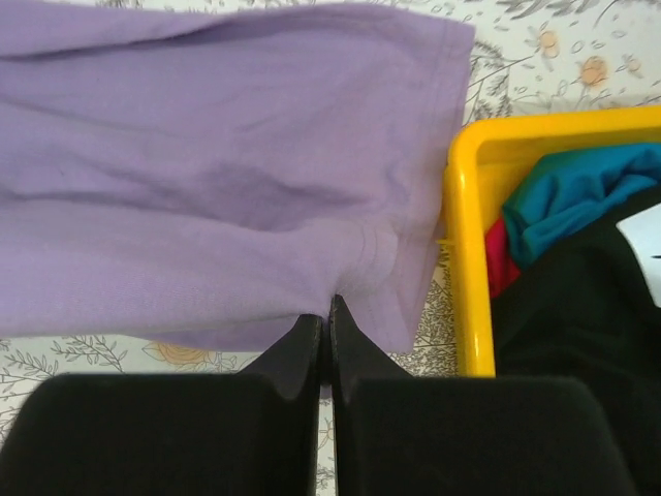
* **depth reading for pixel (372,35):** 25.6 cm
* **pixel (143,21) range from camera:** 23.8 cm
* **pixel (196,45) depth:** 24.7 cm
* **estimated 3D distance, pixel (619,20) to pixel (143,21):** 30.9 cm
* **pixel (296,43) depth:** 25.3 cm
